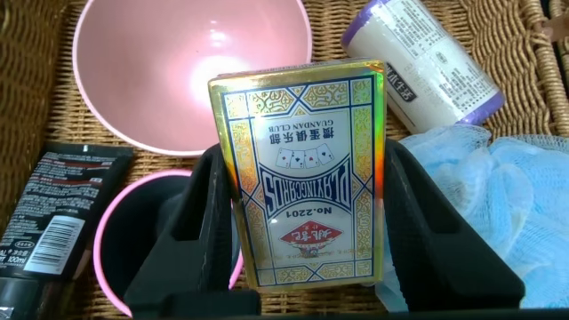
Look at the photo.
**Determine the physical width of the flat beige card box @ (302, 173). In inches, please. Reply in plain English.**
The true width of the flat beige card box @ (302, 173) is 2.4 inches.

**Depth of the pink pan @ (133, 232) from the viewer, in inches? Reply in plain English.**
In this image, the depth of the pink pan @ (133, 232) is roughly 7.7 inches.

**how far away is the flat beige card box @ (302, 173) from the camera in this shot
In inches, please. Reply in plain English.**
The z-distance from the camera to the flat beige card box @ (302, 173) is 4.4 inches.

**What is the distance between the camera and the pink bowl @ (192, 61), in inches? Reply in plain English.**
In camera coordinates, the pink bowl @ (192, 61) has a depth of 9.7 inches.

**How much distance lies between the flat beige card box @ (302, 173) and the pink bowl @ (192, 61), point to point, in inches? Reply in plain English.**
The distance separating the flat beige card box @ (302, 173) and the pink bowl @ (192, 61) is roughly 7.1 inches.

